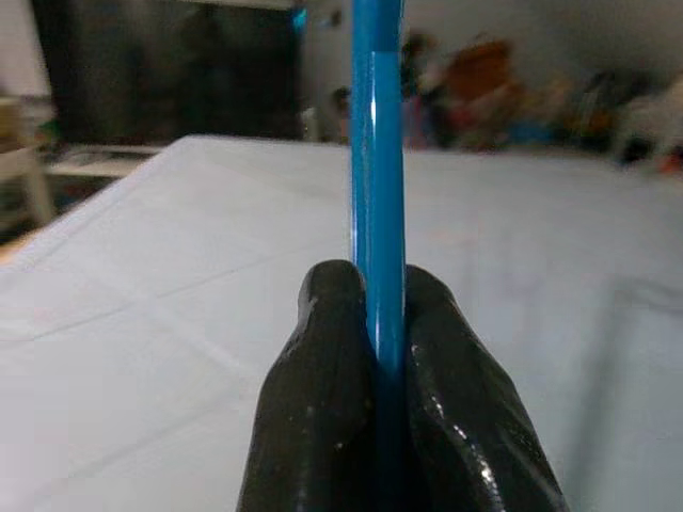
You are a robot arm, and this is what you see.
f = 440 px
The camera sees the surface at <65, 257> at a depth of 35.3 cm.
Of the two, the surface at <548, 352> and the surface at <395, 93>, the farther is the surface at <548, 352>.
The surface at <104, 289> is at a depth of 31.3 cm.
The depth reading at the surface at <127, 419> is 21.0 cm.
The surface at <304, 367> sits 6.2 cm from the camera.
